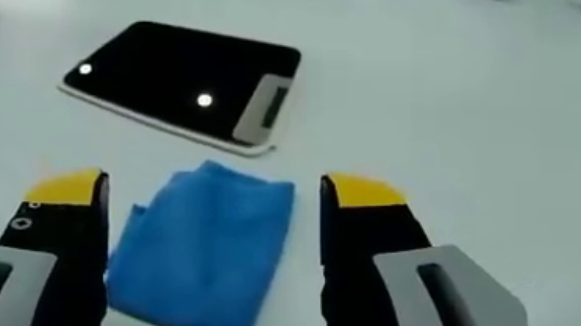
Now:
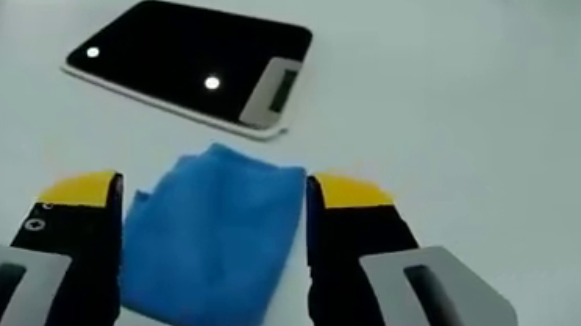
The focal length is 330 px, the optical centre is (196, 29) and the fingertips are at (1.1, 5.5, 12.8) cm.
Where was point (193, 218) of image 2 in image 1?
[187, 231]
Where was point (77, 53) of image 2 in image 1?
[73, 73]
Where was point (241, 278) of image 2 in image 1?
[233, 286]
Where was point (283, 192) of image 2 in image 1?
[272, 206]
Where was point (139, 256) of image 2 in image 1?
[135, 265]
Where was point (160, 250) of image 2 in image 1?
[155, 259]
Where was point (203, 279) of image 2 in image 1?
[197, 287]
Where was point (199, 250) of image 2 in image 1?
[192, 260]
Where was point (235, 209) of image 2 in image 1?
[226, 222]
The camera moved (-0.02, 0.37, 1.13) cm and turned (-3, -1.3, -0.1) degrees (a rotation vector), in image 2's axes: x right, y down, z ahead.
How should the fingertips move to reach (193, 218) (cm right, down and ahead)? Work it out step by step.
Same point in image 1: (187, 231)
Lens distortion: too large to triangulate
Depth ~ 16.8 cm
Right of the camera ~ -0.2 cm
Down from the camera ~ 10.9 cm
Offset = (right, down, depth) - fingertips = (-0.2, 10.9, 16.8) - (1.1, 5.5, 12.8) = (-1.3, 5.4, 4.0) cm
If I closed now, would that point be between the fingertips? no
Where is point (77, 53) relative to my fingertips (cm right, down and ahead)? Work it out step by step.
Same point in image 1: (73, 73)
Lens distortion: small
With the camera's turn undone = (73, 73) rotated by (3, 1.3, 0.1) degrees = (82, 55)
Shift in x = 82 - 77 = 5 px, too small to triangulate
Depth ~ 34.6 cm
Right of the camera ~ -13.1 cm
Down from the camera ~ 2.6 cm
Offset = (right, down, depth) - fingertips = (-13.1, 2.6, 34.6) - (1.1, 5.5, 12.8) = (-14.2, -2.9, 21.8) cm
If I closed now, would that point be between the fingertips? no
